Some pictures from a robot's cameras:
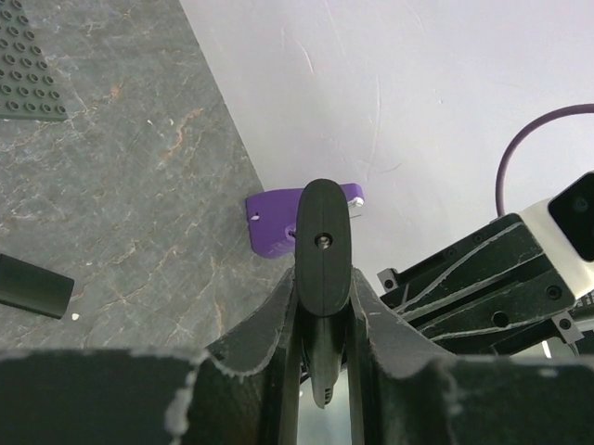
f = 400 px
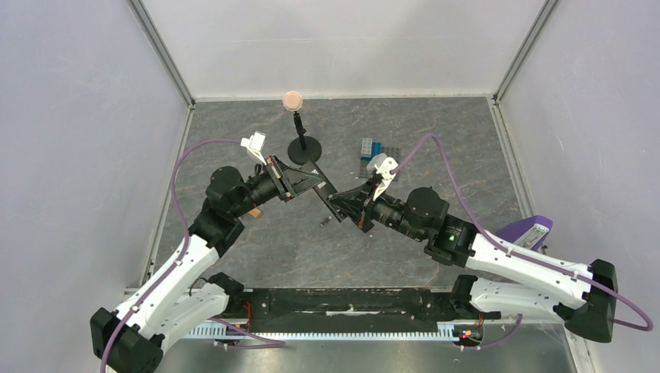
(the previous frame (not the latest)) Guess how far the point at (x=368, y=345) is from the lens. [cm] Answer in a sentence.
The range from the camera to the point at (x=368, y=345) is 7.8 centimetres.
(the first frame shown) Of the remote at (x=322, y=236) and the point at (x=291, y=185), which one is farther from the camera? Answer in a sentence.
Given the point at (x=291, y=185) and the remote at (x=322, y=236), the farther one from the lens is the point at (x=291, y=185).
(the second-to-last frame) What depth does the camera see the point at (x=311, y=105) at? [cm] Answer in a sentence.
The distance from the camera to the point at (x=311, y=105) is 78.9 centimetres.
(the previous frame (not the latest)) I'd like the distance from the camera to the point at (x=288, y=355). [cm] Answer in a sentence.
From where the picture was taken, the point at (x=288, y=355) is about 8.3 centimetres away.
